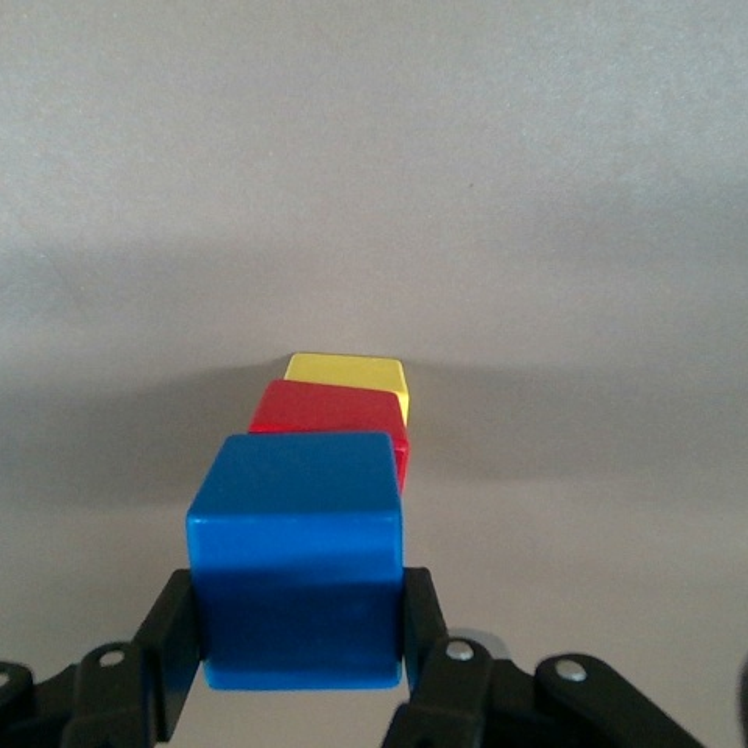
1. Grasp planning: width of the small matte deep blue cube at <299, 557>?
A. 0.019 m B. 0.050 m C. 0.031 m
B. 0.050 m
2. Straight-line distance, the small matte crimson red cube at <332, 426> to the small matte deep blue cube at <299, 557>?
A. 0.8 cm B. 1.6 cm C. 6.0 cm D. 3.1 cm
C. 6.0 cm
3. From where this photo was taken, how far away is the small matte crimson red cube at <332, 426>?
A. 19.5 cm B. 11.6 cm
A. 19.5 cm
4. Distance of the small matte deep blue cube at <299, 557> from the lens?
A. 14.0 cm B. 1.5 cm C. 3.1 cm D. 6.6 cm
A. 14.0 cm
